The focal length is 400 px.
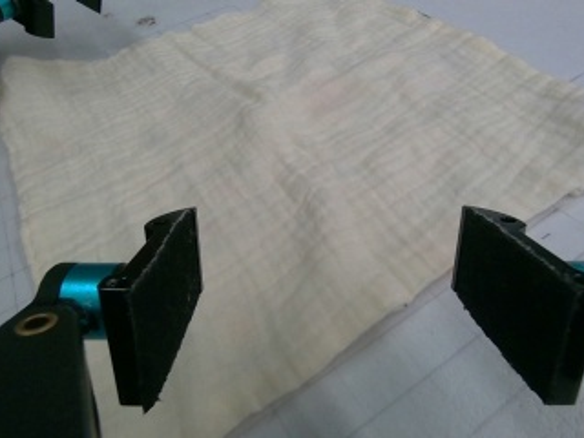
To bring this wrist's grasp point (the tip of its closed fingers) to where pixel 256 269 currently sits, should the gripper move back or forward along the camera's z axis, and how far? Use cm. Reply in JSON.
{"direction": "forward", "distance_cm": 5.3}

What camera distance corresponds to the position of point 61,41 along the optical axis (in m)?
0.35

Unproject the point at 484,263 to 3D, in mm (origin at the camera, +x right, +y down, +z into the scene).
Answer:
(45, 10, 92)

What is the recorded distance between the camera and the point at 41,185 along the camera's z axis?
218 millimetres

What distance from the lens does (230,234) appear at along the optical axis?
0.587ft

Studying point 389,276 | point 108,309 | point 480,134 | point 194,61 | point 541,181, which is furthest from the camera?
point 194,61

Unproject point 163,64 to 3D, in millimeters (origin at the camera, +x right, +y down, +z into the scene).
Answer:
(-96, -115, 295)

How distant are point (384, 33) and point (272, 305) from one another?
0.23 meters

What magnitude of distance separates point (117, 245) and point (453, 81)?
21.0 cm

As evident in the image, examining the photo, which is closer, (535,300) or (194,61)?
(535,300)

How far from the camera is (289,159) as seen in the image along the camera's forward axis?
0.21m

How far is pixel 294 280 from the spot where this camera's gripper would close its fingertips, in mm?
51

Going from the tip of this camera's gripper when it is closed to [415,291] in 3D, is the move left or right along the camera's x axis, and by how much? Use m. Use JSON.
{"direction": "right", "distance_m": 0.039}

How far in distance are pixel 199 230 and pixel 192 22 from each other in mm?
240

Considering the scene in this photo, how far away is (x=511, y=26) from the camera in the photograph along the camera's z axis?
0.28 m

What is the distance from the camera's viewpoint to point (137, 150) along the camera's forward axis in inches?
9.00

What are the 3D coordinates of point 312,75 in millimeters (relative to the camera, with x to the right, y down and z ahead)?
(14, -94, 260)

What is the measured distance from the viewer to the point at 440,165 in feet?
0.63

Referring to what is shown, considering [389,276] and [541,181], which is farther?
[541,181]

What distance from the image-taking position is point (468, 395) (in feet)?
0.41

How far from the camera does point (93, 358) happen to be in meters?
0.14

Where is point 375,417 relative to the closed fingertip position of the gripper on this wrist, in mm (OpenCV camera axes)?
(19, 55, 11)

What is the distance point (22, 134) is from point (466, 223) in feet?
0.89

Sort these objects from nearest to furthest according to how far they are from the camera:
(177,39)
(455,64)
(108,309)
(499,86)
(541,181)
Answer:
1. (108,309)
2. (541,181)
3. (499,86)
4. (455,64)
5. (177,39)

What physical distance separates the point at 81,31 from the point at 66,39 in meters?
0.01

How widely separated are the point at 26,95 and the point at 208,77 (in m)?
0.13

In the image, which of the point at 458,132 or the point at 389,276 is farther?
the point at 458,132
